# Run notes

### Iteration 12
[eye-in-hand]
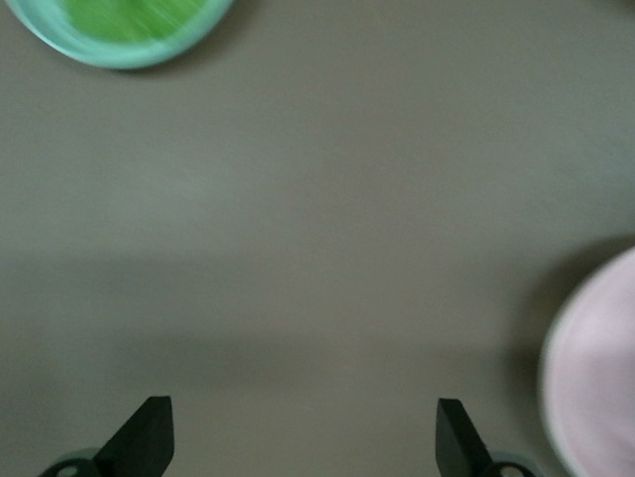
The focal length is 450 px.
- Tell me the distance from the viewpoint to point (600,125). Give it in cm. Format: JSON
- {"result_cm": 30.0}
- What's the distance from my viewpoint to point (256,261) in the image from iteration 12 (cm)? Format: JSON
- {"result_cm": 34.0}

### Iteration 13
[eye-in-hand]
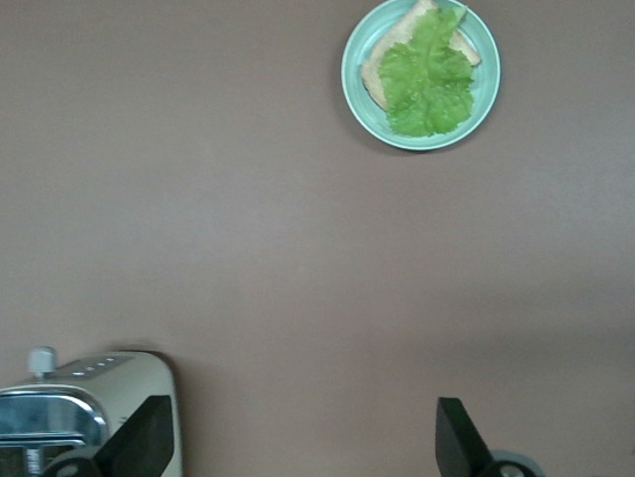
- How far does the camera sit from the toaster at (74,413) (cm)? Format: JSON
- {"result_cm": 43.6}
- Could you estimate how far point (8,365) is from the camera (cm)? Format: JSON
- {"result_cm": 62.3}
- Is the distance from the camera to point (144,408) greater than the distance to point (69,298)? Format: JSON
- {"result": false}
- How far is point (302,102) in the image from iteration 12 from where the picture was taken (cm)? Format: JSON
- {"result_cm": 33.2}
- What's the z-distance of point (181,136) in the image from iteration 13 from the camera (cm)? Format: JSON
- {"result_cm": 61.4}
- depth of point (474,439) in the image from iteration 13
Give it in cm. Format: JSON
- {"result_cm": 11.9}
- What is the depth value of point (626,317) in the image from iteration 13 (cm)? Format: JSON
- {"result_cm": 55.8}
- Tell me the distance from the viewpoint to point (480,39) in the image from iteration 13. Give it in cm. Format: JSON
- {"result_cm": 56.7}
